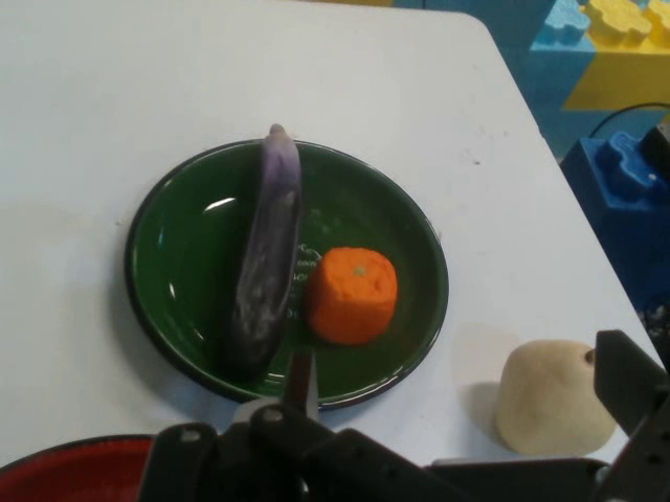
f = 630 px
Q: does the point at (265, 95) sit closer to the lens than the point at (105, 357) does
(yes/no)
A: No.
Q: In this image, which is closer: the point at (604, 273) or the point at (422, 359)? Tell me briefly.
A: The point at (422, 359), it seems.
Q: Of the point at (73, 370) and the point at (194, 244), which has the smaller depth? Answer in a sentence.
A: The point at (73, 370) is closer to the camera.
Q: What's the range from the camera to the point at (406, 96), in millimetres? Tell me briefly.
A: Estimated at 624 millimeters.
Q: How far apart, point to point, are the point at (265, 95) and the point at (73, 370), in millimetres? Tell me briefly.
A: Somewhere around 301 millimeters.
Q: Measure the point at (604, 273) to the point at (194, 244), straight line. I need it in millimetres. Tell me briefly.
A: Somewhere around 344 millimeters.
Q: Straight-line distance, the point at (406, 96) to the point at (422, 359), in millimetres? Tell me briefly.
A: Roughly 304 millimeters.
